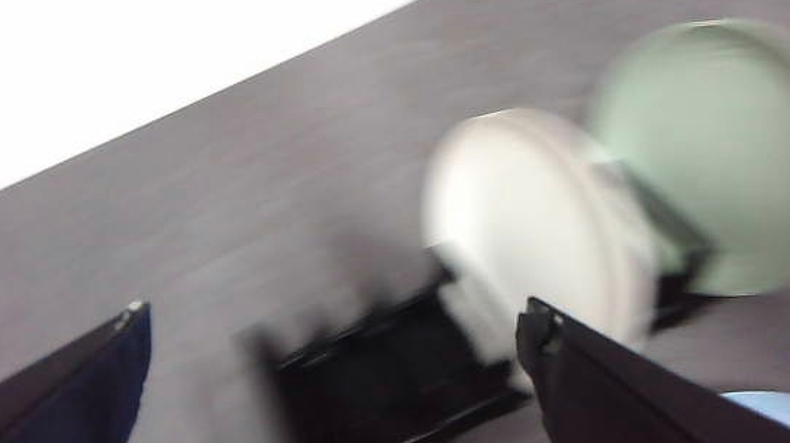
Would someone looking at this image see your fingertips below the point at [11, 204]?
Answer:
Yes.
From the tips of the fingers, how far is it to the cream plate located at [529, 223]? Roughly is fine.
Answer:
Close to 38 cm.
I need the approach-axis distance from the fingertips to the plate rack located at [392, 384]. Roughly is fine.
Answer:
31 cm more.
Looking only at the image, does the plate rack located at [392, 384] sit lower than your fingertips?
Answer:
Yes.
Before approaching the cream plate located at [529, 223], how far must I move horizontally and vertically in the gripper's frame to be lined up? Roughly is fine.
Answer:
The gripper should go 14 cm right and 12 cm down.
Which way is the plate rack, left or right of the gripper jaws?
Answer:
Right, I think.
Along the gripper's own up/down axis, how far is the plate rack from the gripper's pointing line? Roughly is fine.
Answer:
That's 25 cm down, gripper frame.
